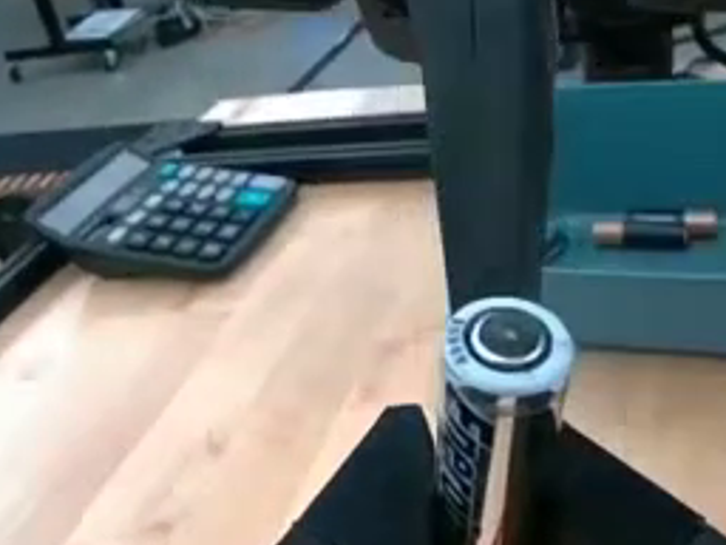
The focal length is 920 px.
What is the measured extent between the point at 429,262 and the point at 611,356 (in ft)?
0.45

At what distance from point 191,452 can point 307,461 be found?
6.0cm

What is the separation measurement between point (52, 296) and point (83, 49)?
4094 millimetres

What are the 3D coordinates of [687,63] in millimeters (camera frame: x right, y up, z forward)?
(211, 135, 586)

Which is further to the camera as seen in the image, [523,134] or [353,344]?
[353,344]

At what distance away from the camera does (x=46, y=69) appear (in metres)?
4.46

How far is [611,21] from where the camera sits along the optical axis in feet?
1.77

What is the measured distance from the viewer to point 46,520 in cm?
40.6

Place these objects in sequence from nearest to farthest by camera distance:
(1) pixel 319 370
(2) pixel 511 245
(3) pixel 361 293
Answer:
(2) pixel 511 245 → (1) pixel 319 370 → (3) pixel 361 293

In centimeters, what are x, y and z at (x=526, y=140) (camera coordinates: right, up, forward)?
(1.8, 1.5, 10.1)

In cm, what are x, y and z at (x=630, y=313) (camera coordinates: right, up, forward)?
(11.8, -1.8, 39.8)

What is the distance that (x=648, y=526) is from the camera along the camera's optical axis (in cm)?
7.1

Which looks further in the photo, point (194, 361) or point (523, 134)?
point (194, 361)

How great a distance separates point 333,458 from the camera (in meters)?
0.40

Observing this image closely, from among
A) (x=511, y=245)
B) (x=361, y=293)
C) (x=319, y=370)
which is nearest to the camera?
(x=511, y=245)

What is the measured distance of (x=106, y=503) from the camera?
407mm

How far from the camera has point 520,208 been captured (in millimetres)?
99

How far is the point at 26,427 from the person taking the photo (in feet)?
1.54

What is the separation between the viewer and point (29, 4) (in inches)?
202.71

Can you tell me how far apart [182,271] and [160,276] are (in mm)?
26

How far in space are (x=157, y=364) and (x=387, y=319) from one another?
12.5cm

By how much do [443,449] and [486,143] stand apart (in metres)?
0.04

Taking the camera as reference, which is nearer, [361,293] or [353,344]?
[353,344]
